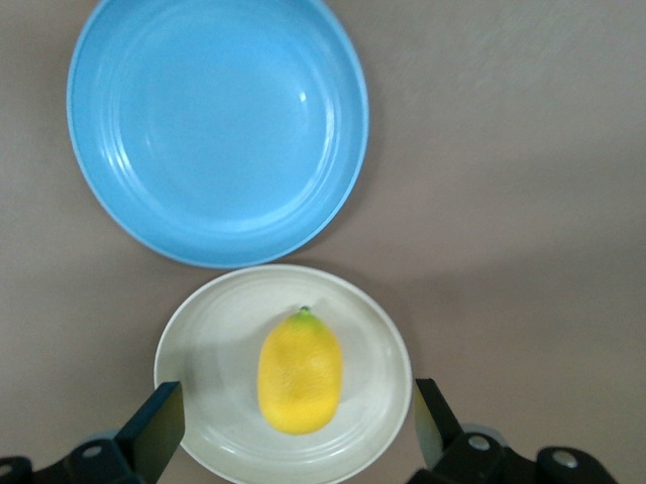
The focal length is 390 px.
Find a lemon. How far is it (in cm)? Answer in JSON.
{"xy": [301, 371], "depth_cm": 25.3}
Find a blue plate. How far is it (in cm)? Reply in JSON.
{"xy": [217, 122], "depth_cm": 26.6}
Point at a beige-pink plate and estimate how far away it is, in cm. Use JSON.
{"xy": [379, 334], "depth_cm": 29.0}
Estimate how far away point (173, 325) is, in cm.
28.3
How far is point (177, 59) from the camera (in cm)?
25.6
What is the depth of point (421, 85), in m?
0.270
